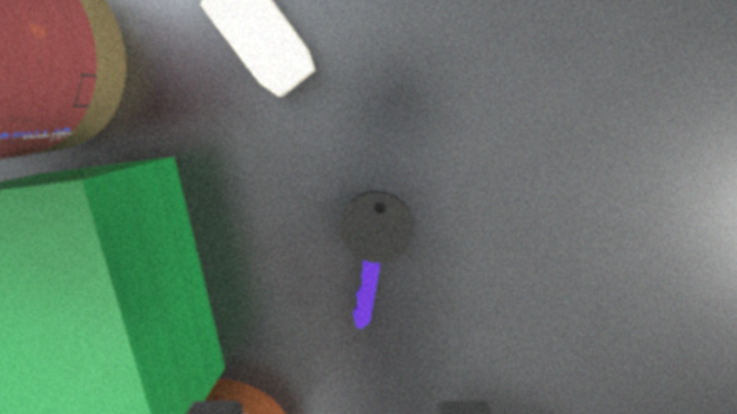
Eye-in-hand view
Q: Which of the key at (375,240) and the surface at (52,283) is at the front, depth-wise?
A: the surface at (52,283)
Q: Estimate the camera's range to the surface at (163,273). Measure in mm. A rough figure will do.
A: approx. 142 mm
Q: If I'm looking through this camera, how far away is the block at (70,310)? Measure in mm. A rough figure will do.
A: approx. 120 mm
Q: Which is the far one, the surface at (335,221) or the plug at (248,19)?
A: the surface at (335,221)
Q: Tell me how far into the scene the surface at (408,389) sits, measured from the camera. Measure in mm. A rough figure will do.
A: approx. 173 mm
Q: Could you estimate how far the surface at (408,228) is from the camera? Measure in mm. A rough figure will do.
A: approx. 155 mm
Q: the surface at (509,413) further than 77 mm from cam
Yes or no?
A: yes
Q: Is the surface at (286,321) in excess of 300 mm from the lens? Yes or no?
A: no
